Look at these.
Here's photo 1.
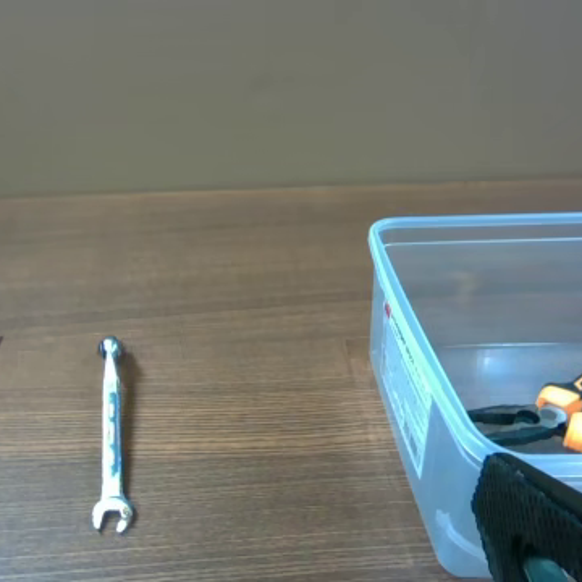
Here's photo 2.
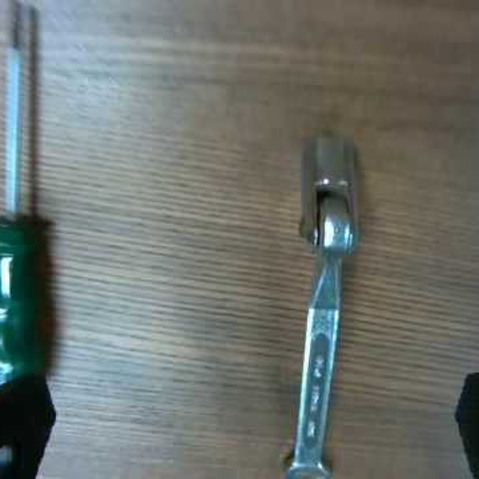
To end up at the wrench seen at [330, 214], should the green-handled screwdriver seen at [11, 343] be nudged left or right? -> Right.
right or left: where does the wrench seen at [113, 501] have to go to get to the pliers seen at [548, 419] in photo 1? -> Right.
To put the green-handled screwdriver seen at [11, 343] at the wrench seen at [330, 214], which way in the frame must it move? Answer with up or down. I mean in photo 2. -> Up.
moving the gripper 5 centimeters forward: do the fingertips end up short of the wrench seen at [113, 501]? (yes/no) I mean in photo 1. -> Yes.
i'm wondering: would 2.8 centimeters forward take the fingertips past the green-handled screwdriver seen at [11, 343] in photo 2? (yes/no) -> No.
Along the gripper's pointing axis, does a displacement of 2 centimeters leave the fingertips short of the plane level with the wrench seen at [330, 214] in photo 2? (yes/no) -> Yes.
